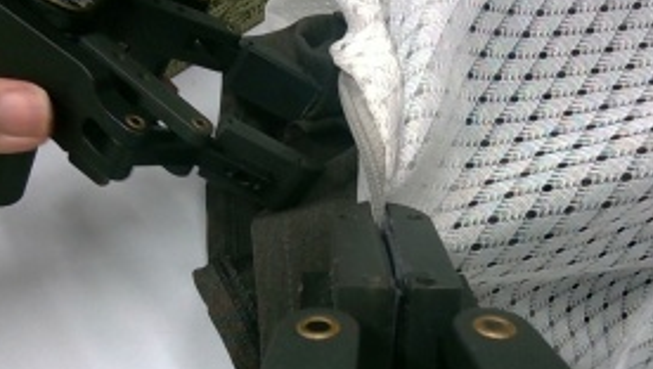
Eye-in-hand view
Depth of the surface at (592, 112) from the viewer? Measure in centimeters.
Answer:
Looks like 14.2 cm.
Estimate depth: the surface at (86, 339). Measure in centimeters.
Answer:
That's 22.4 cm.
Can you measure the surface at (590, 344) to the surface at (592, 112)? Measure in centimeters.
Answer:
About 7.8 cm, straight-line.
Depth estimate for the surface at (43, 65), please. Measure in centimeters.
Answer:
Its depth is about 15.1 cm.
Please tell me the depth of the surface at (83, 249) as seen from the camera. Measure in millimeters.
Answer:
259 mm, roughly.
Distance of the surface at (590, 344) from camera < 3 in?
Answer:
No
